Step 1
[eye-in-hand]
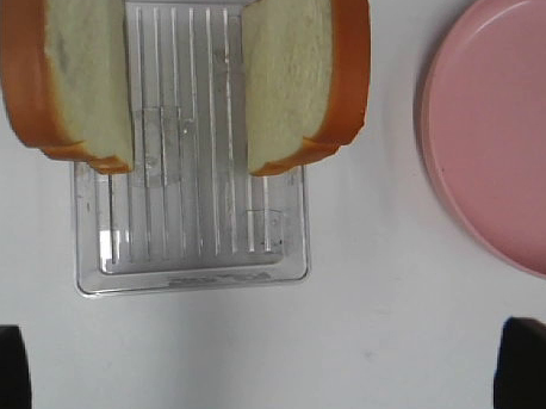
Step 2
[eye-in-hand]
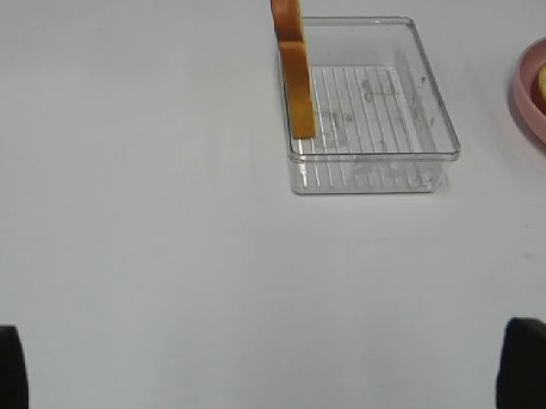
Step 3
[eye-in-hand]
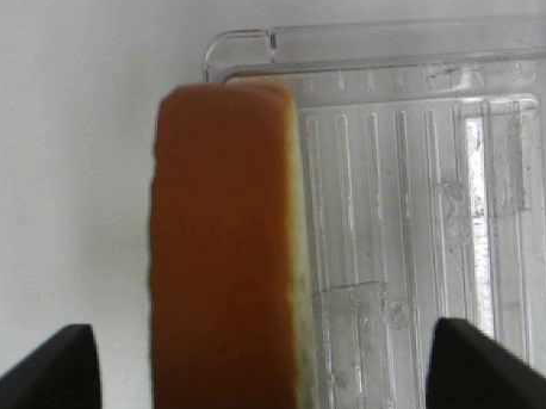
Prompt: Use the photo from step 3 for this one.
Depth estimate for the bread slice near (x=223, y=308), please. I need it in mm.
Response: 77mm.

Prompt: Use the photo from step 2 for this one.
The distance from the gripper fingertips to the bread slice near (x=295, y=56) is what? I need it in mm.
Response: 371mm.

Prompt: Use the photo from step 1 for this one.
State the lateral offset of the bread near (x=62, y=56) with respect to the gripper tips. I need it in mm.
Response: 83mm left.

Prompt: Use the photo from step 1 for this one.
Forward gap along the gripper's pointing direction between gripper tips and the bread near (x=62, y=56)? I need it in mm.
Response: 158mm.

